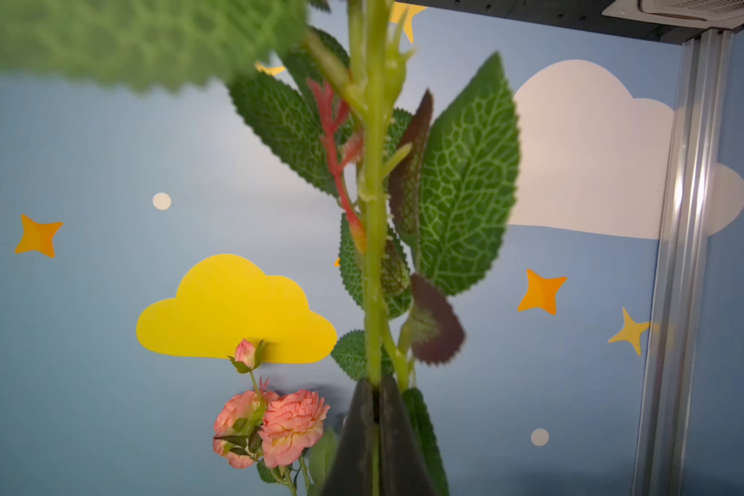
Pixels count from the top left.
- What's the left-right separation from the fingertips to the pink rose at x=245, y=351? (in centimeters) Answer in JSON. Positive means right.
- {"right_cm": -14.9}
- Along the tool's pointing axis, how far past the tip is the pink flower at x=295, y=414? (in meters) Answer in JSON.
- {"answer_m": 0.123}
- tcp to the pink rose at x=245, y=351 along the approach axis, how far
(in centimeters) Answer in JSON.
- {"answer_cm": 17.4}
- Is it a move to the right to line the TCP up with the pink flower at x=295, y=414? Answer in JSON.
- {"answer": false}
